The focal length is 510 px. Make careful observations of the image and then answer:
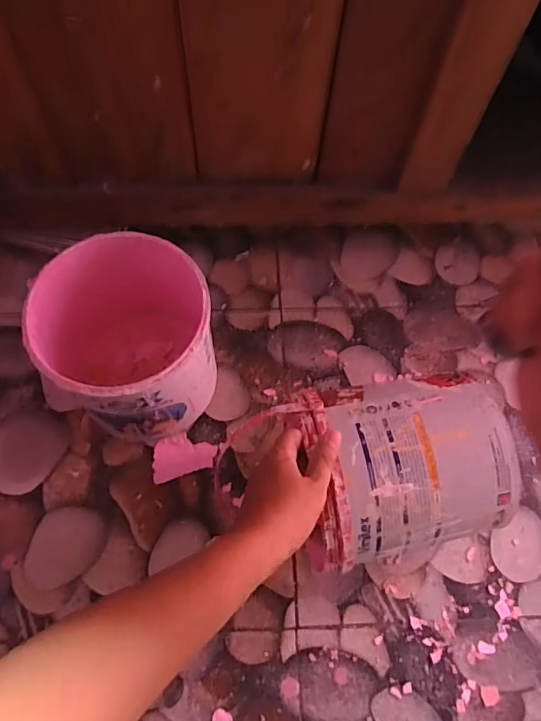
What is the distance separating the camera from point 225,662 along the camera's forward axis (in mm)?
549

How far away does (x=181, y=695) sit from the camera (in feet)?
1.762

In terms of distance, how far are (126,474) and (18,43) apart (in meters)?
0.453

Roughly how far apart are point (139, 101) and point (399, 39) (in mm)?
249

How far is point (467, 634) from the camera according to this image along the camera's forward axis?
1.863 ft

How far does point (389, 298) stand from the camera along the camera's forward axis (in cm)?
72.5

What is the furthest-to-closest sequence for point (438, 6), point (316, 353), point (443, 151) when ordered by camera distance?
point (316, 353) > point (443, 151) > point (438, 6)

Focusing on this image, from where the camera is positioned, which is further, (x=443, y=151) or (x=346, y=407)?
(x=443, y=151)

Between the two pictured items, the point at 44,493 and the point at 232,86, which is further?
the point at 44,493

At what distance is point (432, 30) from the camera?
1.450ft

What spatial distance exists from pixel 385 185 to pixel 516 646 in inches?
21.38

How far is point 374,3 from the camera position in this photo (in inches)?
16.87

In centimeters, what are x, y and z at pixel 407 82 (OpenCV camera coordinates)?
(13.1, -26.6, 48.7)

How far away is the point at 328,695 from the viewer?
540mm

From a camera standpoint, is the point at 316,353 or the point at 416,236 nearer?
the point at 316,353

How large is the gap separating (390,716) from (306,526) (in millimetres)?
296

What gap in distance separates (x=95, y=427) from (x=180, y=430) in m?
0.107

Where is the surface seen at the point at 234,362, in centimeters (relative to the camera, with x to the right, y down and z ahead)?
(-4.9, 0.2, 68.4)

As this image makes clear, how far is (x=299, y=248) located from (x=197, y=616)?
22.10 inches

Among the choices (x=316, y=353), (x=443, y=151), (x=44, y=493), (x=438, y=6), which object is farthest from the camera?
(x=316, y=353)

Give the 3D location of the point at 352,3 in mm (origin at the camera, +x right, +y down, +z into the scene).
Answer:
(69, -301, 430)

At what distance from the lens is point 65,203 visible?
2.031 feet

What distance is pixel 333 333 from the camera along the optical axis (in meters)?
0.705
